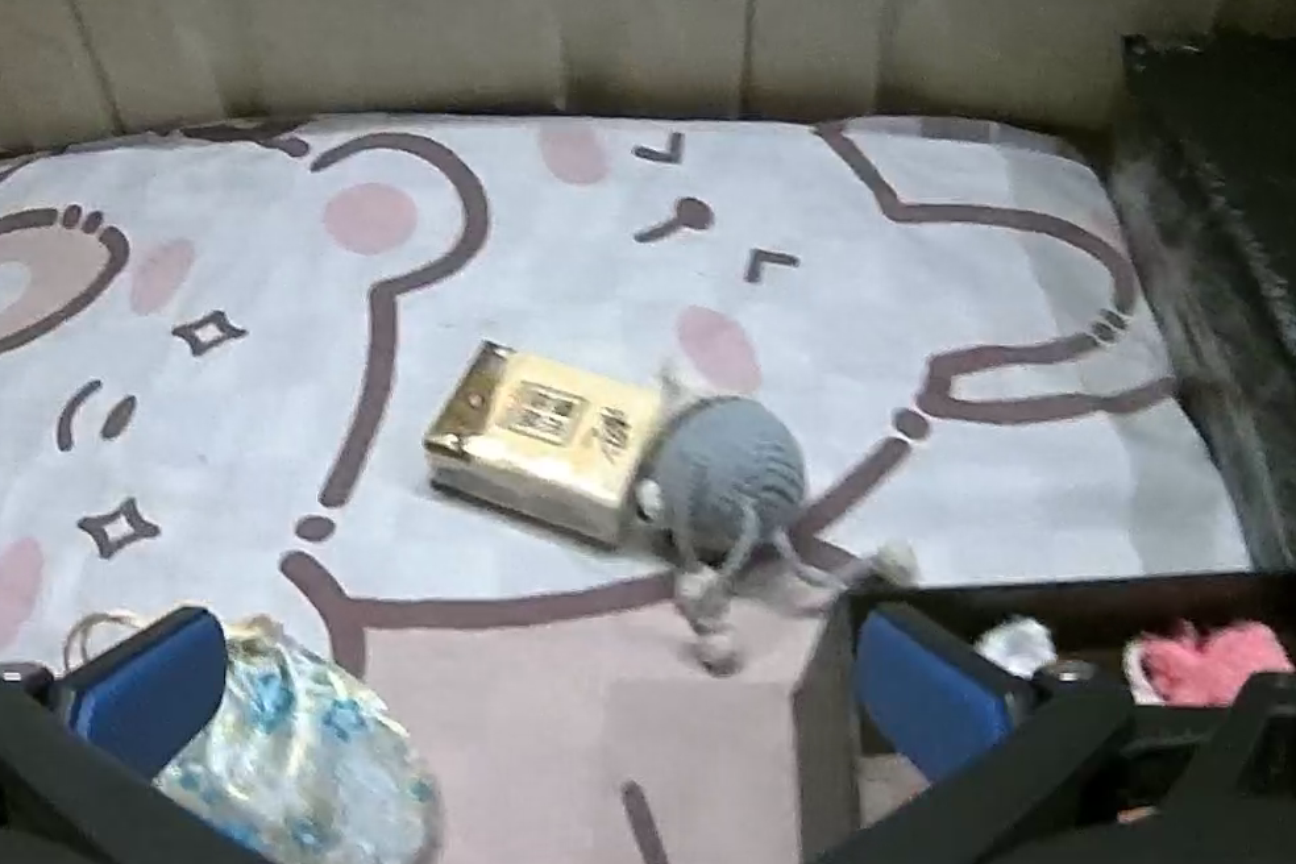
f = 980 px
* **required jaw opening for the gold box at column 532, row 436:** 70 mm
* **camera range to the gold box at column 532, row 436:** 323 mm
